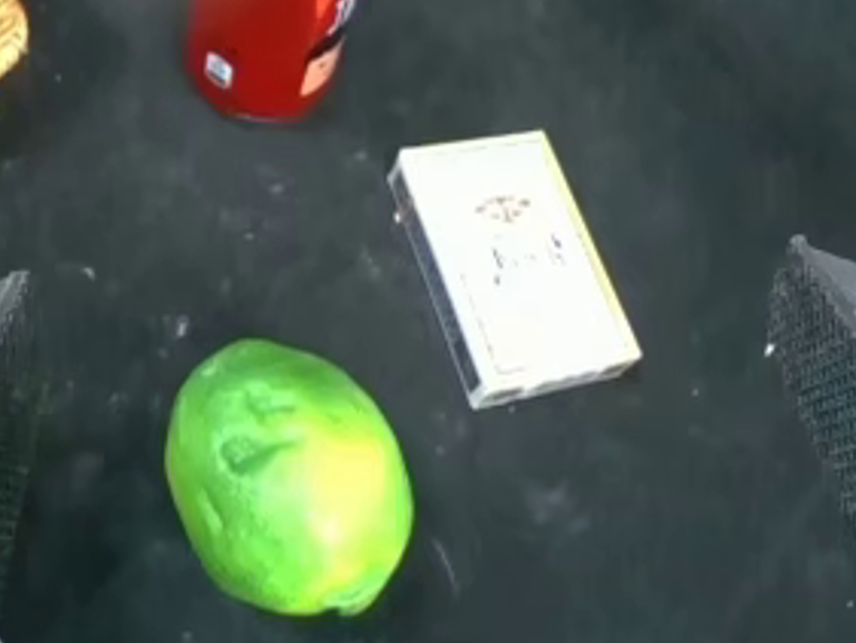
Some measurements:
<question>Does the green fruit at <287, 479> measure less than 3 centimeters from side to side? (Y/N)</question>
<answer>N</answer>
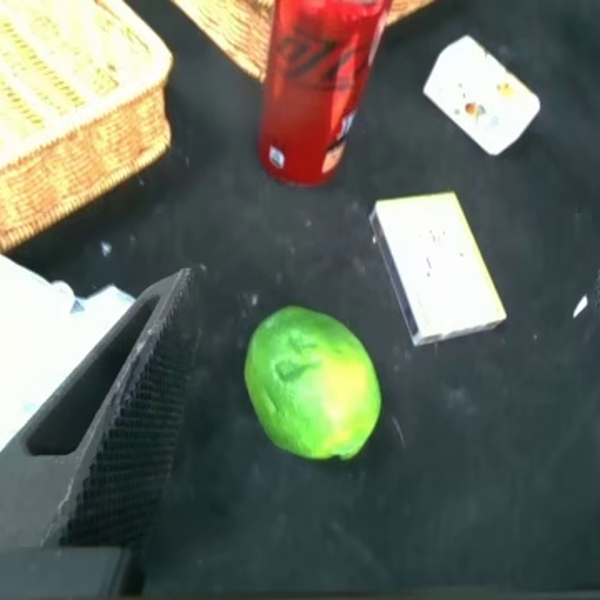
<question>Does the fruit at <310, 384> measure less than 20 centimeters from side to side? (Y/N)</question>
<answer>Y</answer>
